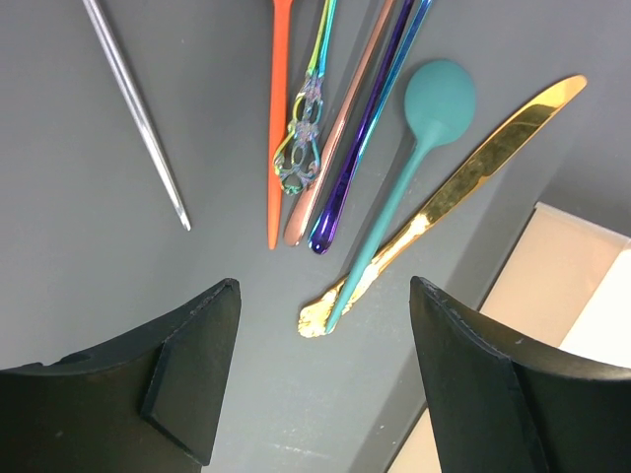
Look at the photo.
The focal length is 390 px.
<question>left/right distance from the fingertips to the teal spoon at (x=441, y=89)
Answer in m. Leave out the unit. Count right as positive.</question>
<answer>+0.062</answer>
<question>How far must I translate sideways so my jaws align with the orange spoon at (x=279, y=99)? Answer in m. Leave out the unit. Use signs: + is right.</question>
<answer>-0.023</answer>
<question>Determine if the end effector, advanced 0.2 meters along its pointing direction, would still be short of the teal spoon at (x=441, y=89). Write 1 for yes and 0 for no.</question>
<answer>0</answer>
<question>If we only count the gripper's forward direction, how far is the gold knife at (x=516, y=132) from the fingertips? Answer in m. Leave out the unit.</question>
<answer>0.111</answer>
<question>What left-right shift would put the TCP in line with the gold knife at (x=516, y=132)? Answer in m. Leave out the unit. Use signs: + is right.</question>
<answer>+0.113</answer>
<question>How much farther forward along the approach axis is the orange spoon at (x=279, y=99) than the fingertips? Answer in m. Leave out the unit.</question>
<answer>0.102</answer>
